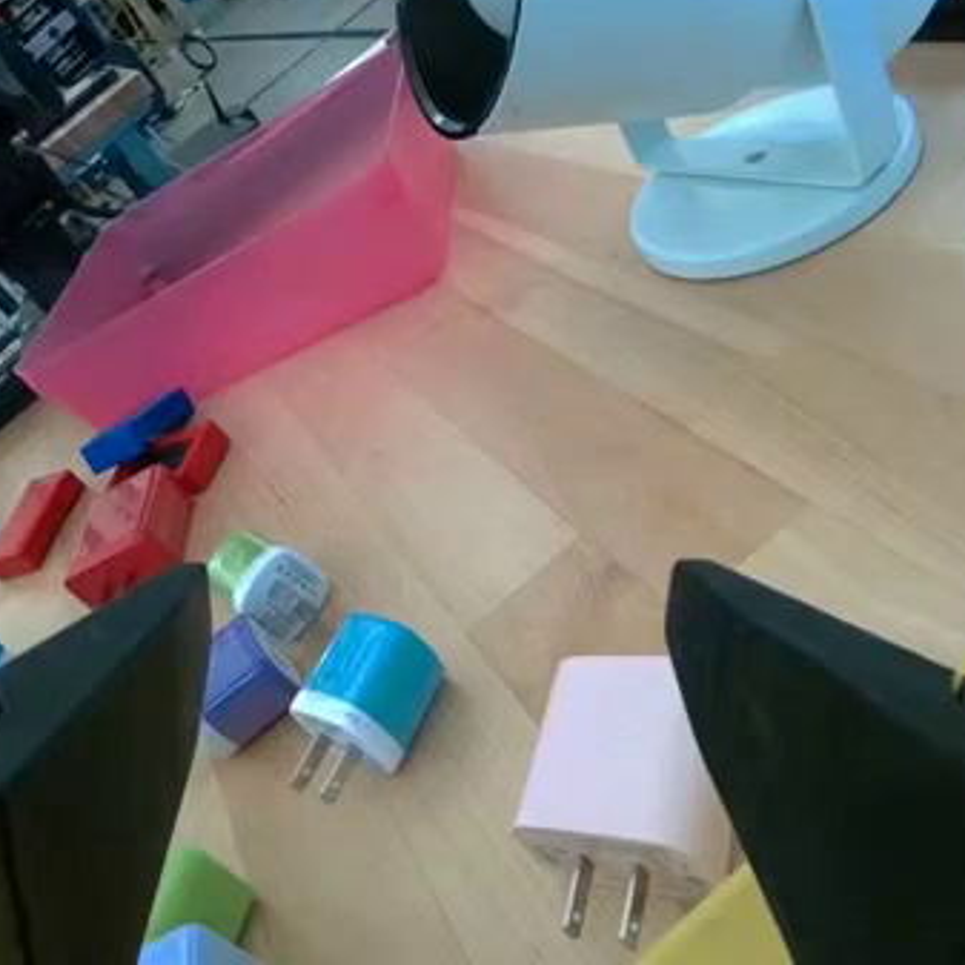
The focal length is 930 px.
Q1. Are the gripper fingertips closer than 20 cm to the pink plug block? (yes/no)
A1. Yes.

